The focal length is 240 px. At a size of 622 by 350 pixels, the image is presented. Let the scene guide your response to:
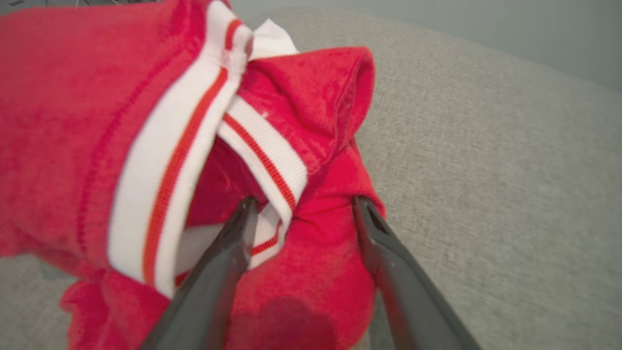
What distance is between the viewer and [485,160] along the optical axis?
0.121 meters

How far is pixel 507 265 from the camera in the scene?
93mm

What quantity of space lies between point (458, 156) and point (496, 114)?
0.170 feet

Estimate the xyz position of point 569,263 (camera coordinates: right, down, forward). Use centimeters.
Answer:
(10.9, 3.2, 9.4)

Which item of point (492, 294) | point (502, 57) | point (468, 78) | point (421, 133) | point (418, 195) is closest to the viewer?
point (492, 294)

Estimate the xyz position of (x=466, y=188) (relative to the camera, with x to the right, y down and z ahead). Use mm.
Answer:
(74, 1, 112)

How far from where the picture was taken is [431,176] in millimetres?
115

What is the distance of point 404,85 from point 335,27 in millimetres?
92

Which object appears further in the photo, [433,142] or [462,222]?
[433,142]

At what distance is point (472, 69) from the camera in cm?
17.3

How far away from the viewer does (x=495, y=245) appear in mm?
97

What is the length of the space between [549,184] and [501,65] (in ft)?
0.389

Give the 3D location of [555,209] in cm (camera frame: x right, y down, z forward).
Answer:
(11.6, 1.1, 10.8)

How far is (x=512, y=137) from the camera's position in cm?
13.2

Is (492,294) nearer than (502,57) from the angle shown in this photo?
Yes

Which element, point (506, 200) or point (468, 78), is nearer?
point (506, 200)

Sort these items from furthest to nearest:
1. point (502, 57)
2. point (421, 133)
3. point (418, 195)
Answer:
point (502, 57)
point (421, 133)
point (418, 195)

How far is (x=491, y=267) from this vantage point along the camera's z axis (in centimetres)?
9.2

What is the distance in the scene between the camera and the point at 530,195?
11.1cm

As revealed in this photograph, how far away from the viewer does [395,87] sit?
5.98 inches

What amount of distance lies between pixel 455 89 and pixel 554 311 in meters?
0.132

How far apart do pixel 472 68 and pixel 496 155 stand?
91 mm

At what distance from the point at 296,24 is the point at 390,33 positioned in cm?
8.1
